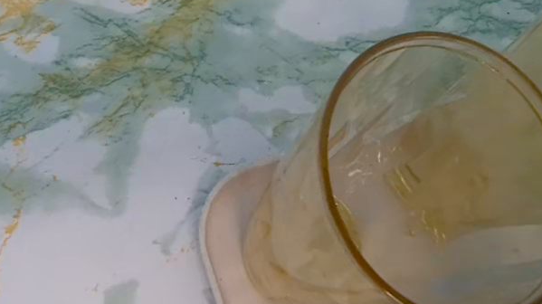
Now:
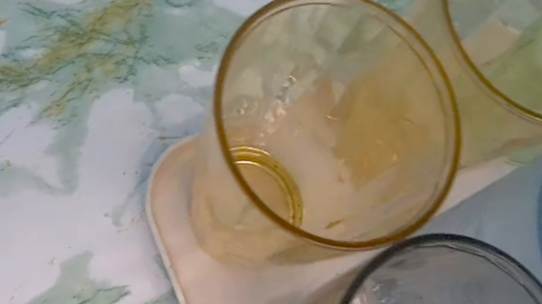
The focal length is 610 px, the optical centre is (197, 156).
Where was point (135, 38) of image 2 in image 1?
[193, 55]
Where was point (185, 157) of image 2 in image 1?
[249, 191]
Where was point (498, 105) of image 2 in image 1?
out of view
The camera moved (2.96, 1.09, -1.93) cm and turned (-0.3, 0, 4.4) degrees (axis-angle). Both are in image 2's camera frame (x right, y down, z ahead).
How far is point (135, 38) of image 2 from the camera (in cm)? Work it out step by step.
Match in image 1: (193, 55)
Lens distortion: small, but non-square pixels can throw off triangulation
Depth ≈ 35.0 cm
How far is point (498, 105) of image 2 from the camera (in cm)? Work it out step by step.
Match in image 1: out of view, so can't triangulate
Depth ≈ 21.1 cm
